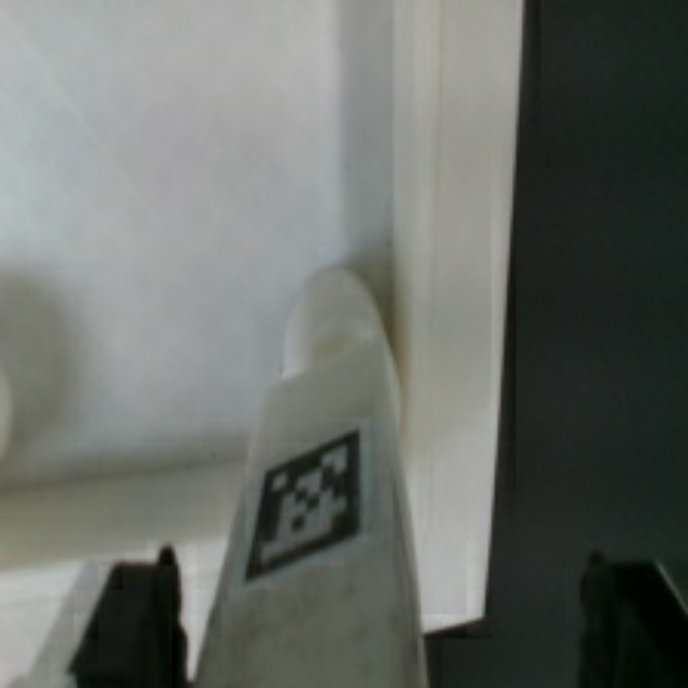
* **the point at <136, 62> distance from viewpoint:** 13.0 centimeters
* **depth reading for the point at <324, 428>:** 10.1 centimeters
* **range the point at <327, 594> to the point at <440, 41>:** 7.8 centimeters
* **the point at <440, 41> depth from viewpoint:** 11.5 centimeters
* **the point at <379, 253> depth (from camera):** 14.9 centimeters
* **the point at <23, 191> depth (from camera):** 13.3 centimeters
